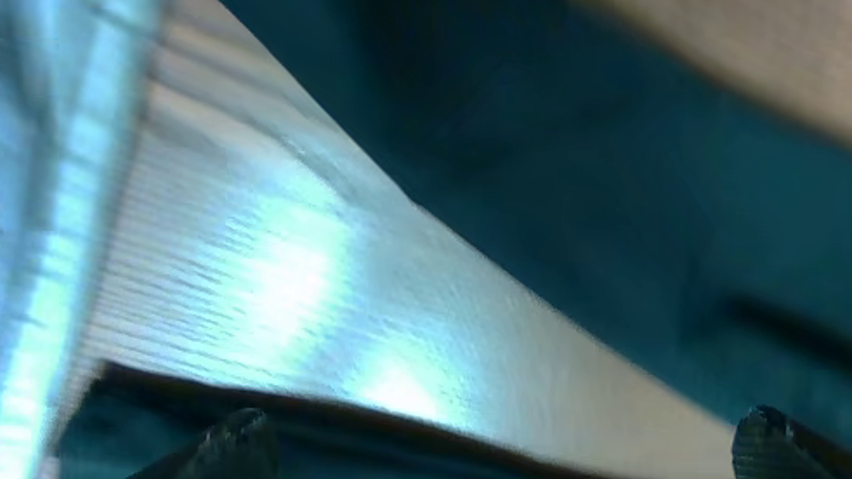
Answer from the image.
[request] how much left or right till im lined up with the black fabric at (825, 290)
[inches] Positive means left.
[reply] -5.1
